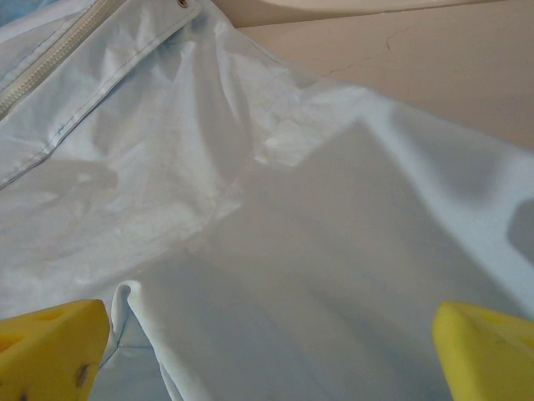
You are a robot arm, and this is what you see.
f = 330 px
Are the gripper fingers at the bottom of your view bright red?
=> No, they're yellow.
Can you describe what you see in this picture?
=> A shiny white garment with a zipper is spread out on a pale surface, with your two yellow gripper fingers at the lower edges of the view.
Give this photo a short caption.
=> White zippered garment between yellow gripper fingers
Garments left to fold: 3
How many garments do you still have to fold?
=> 3 garments
Give the sideways, vertical and forward/back distances from the fingertips to the zipper at pixel (46, 63).
=> Move 0.183 m left, 0.053 m up and 0.217 m forward.
